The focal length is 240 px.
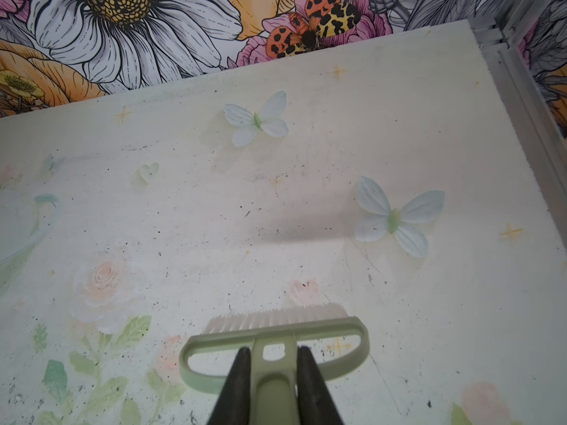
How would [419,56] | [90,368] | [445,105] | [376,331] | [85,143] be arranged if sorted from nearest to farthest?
[376,331] → [90,368] → [445,105] → [419,56] → [85,143]

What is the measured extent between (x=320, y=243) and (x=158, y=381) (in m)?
0.25

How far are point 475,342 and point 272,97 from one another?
395 millimetres

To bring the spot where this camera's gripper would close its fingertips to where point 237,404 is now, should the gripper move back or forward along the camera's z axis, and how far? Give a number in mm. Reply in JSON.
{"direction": "back", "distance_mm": 31}

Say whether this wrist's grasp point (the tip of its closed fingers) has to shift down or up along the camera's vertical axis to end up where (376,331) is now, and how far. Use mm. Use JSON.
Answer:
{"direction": "down", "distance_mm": 68}

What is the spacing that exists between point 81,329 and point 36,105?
449 mm

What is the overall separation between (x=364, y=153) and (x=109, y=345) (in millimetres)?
412

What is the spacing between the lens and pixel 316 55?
408mm

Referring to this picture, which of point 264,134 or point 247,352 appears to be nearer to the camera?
point 247,352

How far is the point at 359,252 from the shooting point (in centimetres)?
29.2

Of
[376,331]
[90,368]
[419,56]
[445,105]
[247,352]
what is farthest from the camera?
[419,56]

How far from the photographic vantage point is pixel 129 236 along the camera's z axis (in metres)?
0.34

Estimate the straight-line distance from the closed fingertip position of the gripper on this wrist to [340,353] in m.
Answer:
0.20

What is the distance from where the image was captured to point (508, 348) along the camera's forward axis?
0.796 feet

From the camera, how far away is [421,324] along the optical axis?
258 millimetres

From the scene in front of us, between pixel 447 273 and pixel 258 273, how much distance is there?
0.22 meters

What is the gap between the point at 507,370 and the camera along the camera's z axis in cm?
23.7

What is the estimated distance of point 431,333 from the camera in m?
0.26

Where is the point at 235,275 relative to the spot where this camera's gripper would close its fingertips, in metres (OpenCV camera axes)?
(-0.057, 0.021, 0.210)

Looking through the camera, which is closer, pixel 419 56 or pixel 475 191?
pixel 475 191

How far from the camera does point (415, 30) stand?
39.6 cm

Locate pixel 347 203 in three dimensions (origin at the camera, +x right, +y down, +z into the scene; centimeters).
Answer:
(8.3, -0.9, 31.5)

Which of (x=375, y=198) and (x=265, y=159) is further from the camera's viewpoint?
(x=265, y=159)

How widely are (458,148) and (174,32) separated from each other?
444 millimetres

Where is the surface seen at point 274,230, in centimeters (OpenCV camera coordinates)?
(-1.3, 2.3, 31.5)

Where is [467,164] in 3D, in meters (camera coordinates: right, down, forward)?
(0.231, -0.056, 0.313)

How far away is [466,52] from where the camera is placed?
14.52 inches
